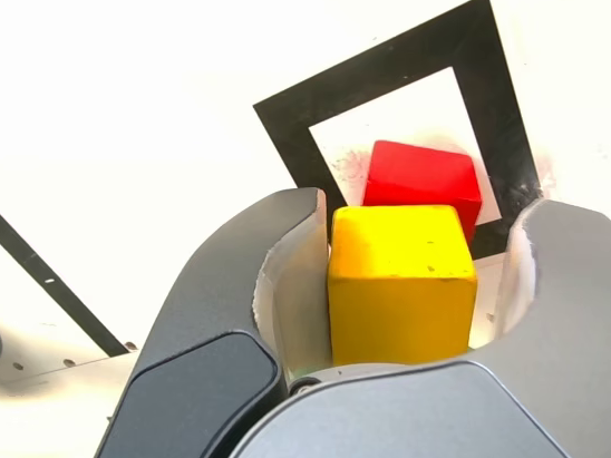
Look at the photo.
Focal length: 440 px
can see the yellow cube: Y
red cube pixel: (423, 177)
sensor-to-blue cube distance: not in frame
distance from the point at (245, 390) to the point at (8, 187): 0.238m
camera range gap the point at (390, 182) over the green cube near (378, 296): not in frame
